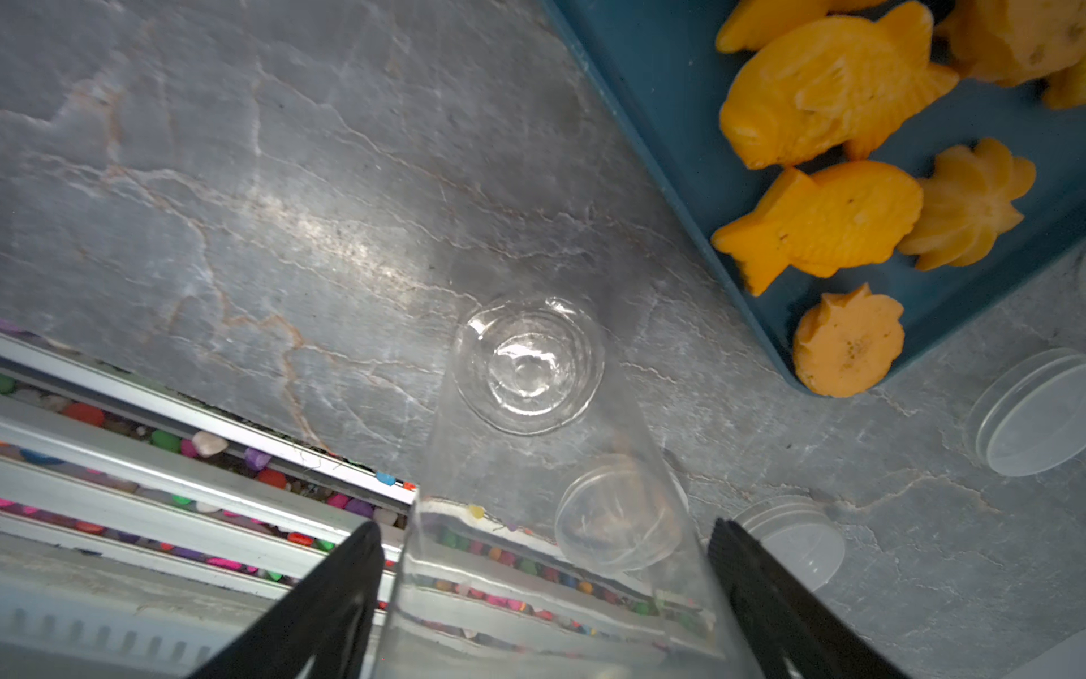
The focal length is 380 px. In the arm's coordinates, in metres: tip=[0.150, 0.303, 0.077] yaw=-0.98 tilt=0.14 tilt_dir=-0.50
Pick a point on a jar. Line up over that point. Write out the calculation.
Jar: at (530, 363)
Spot straight below the gripper: (528, 394)
Error right in the picture ≈ 0.001 m
Error up in the picture ≈ 0.014 m
Picture right, in the arm's axes = (cos(yaw), sin(yaw)) = (cos(-0.98), sin(-0.98)) = (0.557, -0.830)
Picture up, in the arm's axes = (-sin(yaw), cos(yaw)) = (0.830, 0.557)
Move = error right × picture right + error up × picture up = 0.001 × (0.557, -0.830) + 0.014 × (0.830, 0.557) = (0.012, 0.007) m
Goal = tip + move = (0.150, 0.303) + (0.012, 0.007) = (0.162, 0.310) m
Length of the move = √(0.012² + 0.007²) = 0.014 m
Lined up already (within 0.02 m)? 0.014 < 0.02, so yes
